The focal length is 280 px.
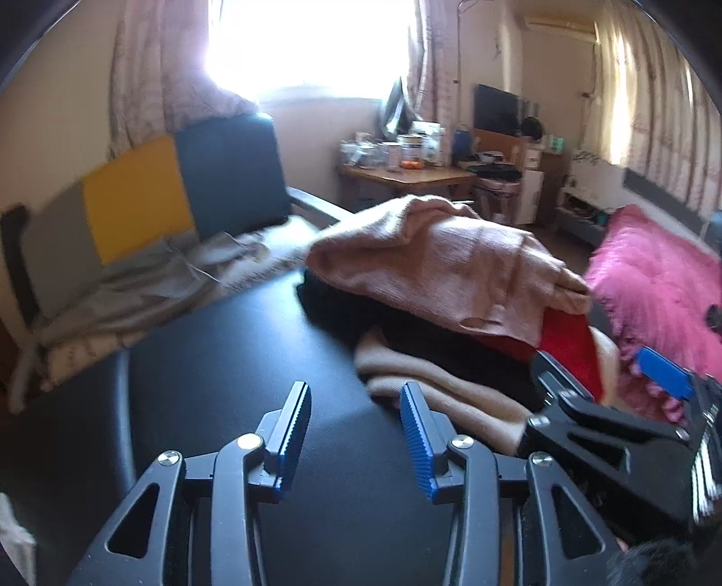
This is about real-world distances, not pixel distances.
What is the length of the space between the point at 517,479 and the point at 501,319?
28.3cm

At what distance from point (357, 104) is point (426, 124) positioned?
0.362 m

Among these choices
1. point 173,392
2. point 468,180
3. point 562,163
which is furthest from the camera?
point 562,163

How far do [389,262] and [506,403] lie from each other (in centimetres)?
23.2

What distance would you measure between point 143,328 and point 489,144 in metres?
2.095

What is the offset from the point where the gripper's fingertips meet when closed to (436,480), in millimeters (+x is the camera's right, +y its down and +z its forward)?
(23, 11, -66)

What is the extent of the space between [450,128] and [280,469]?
5.540 ft

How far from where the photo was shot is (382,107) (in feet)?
3.799

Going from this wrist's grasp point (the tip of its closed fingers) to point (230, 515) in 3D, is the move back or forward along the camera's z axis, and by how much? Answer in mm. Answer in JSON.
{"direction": "back", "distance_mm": 84}

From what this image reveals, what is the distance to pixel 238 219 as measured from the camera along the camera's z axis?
0.844 metres

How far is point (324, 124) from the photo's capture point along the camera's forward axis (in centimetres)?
108.4

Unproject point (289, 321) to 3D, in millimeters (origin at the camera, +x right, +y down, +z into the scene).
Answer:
(-99, 10, 423)

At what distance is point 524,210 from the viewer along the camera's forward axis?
5.425ft

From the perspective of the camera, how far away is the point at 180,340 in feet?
1.305

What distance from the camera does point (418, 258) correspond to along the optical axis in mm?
351

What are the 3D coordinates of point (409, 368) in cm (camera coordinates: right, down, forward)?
(6.6, 6.4, 32.1)

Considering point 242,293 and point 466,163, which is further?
point 466,163

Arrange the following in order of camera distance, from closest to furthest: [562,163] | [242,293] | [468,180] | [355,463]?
1. [355,463]
2. [242,293]
3. [468,180]
4. [562,163]

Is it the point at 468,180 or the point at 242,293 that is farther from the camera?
the point at 468,180

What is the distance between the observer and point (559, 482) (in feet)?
0.165

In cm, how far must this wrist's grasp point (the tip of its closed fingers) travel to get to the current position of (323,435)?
18.9

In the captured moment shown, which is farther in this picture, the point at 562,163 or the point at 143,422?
the point at 562,163

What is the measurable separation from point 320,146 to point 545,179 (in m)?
1.786

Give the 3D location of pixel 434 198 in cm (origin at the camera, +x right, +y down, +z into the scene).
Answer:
(12.0, -17.3, 37.7)

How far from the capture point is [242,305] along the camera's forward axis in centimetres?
45.7

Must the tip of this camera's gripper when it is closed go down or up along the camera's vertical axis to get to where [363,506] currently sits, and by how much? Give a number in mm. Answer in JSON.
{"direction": "down", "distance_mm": 154}

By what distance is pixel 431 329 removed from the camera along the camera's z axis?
365 millimetres
